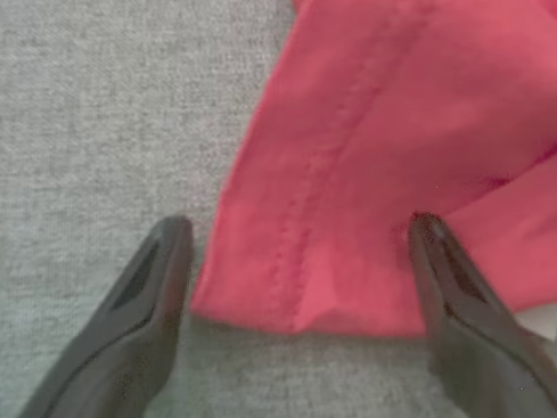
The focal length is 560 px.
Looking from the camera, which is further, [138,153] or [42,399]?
[138,153]

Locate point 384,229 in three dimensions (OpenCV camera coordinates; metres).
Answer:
(0.020, 0.004, 0.104)

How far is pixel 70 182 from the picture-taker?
11.0 centimetres

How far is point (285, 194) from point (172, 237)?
21 millimetres

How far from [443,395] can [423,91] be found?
0.175 ft

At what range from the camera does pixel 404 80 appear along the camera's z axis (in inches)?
3.62

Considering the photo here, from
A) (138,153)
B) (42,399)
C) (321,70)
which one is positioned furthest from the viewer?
(138,153)

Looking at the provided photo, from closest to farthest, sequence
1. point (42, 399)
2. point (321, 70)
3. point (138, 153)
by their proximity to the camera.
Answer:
point (42, 399)
point (321, 70)
point (138, 153)

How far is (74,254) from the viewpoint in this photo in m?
0.10

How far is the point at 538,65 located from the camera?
3.59 inches

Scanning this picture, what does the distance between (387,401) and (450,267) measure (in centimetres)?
2.6

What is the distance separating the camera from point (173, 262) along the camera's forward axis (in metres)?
0.09

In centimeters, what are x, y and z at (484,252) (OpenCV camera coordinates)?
(3.8, 0.8, 10.3)

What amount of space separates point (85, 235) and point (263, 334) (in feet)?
0.12

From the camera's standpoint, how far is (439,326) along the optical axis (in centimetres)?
8.6

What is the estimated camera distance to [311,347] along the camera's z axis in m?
0.10

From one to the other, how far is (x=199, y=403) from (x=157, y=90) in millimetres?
65

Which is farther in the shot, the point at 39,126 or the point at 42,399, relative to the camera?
the point at 39,126

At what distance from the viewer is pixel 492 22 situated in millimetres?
89

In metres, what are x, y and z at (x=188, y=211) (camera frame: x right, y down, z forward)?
(-0.017, 0.001, 0.109)

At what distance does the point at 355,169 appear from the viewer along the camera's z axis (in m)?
0.10

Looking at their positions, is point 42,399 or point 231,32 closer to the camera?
point 42,399

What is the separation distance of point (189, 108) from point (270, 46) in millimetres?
26
